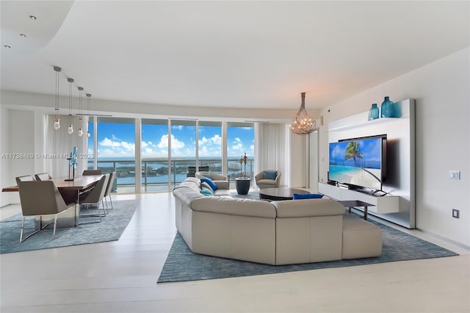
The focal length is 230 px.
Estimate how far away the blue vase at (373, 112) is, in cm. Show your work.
Endpoints: (373, 103), (373, 120)
True span ≈ 30.4 cm
Span in pixels = 120 - 103 = 17 px
Distance = focal length × true span / span in pixels = 230 × 30.4 / 17 = 411.3 cm
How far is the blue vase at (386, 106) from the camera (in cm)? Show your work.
Endpoints: (387, 96), (387, 117)
True span ≈ 36.8 cm
Span in pixels = 117 - 96 = 21 px
Distance = focal length × true span / span in pixels = 230 × 36.8 / 21 = 403.0 cm
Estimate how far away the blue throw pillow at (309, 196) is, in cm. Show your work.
Endpoints: (293, 196), (323, 196)
True span ≈ 38.4 cm
Span in pixels = 323 - 293 = 30 px
Distance = focal length × true span / span in pixels = 230 × 38.4 / 30 = 294.4 cm
